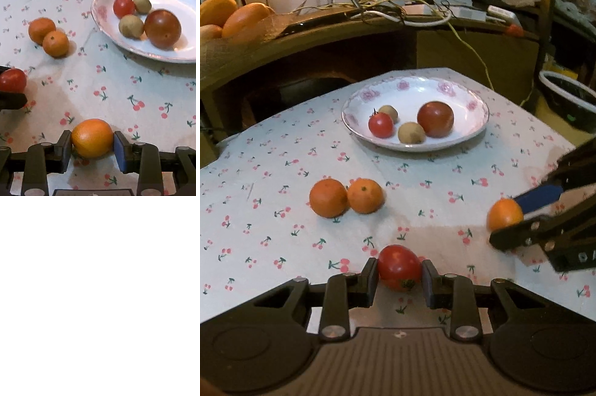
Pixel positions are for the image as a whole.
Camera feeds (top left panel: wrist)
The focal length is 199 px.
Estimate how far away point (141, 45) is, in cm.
21.5
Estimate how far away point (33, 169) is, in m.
0.070
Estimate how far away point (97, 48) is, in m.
0.227
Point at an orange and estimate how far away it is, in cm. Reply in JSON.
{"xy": [92, 137], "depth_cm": 13.0}
